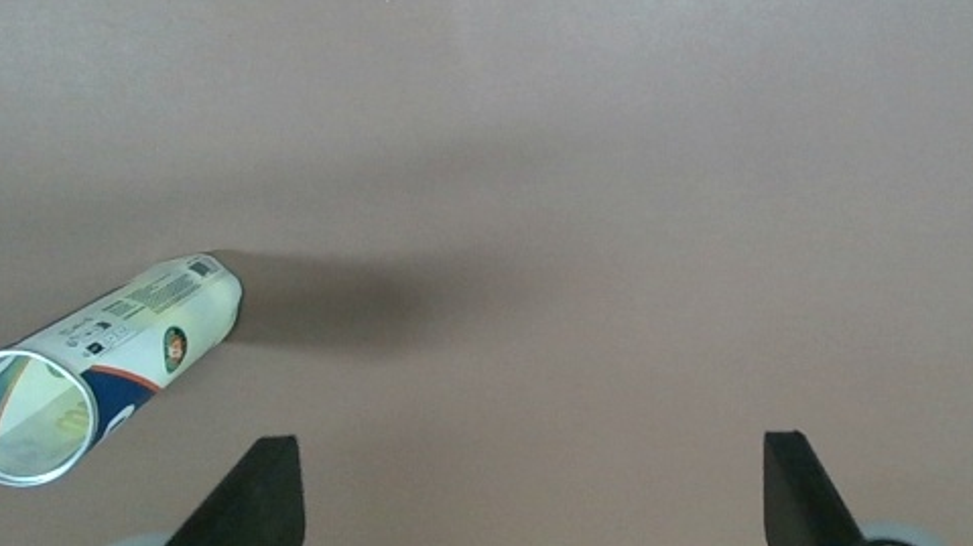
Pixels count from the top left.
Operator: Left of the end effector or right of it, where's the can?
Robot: Left
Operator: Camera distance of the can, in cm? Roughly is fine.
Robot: 46 centimetres
